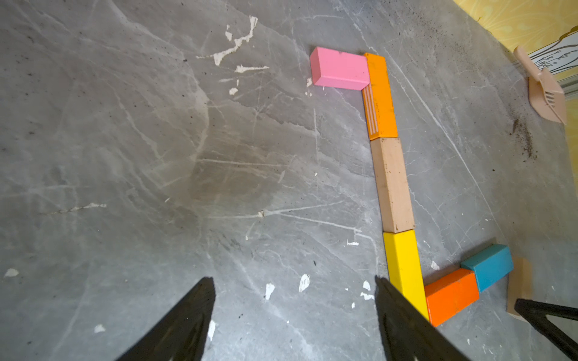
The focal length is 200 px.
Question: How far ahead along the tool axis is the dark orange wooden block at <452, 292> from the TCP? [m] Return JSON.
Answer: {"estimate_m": 0.075}

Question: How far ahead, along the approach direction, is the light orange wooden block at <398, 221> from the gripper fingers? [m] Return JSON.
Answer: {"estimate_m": 0.093}

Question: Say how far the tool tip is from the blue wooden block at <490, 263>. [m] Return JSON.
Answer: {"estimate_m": 0.295}

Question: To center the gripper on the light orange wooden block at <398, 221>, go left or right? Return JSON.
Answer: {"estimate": "right"}

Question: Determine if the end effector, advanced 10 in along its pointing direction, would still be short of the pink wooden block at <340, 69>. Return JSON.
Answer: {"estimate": false}

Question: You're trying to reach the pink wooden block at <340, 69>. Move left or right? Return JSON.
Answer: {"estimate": "right"}

